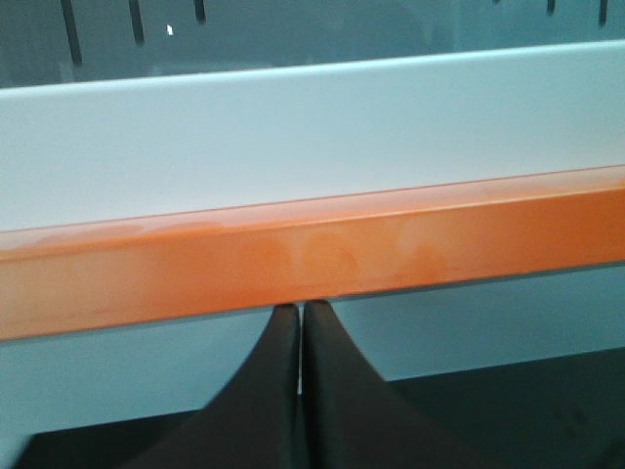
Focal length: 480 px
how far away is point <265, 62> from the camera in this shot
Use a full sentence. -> The camera sees point <265, 62> at a depth of 169 millimeters.
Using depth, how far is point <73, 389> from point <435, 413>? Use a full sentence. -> The 3D distance between point <73, 389> and point <435, 413> comes to 205 millimeters.
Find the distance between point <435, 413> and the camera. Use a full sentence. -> From the viewpoint of this photo, point <435, 413> is 283 millimeters away.
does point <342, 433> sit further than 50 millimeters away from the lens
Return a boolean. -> True
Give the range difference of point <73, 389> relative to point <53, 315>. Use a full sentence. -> From the viewpoint, point <73, 389> is farther than point <53, 315> by approximately 22 millimeters.
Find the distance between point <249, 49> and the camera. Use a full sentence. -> The z-distance from the camera to point <249, 49> is 169 millimeters.
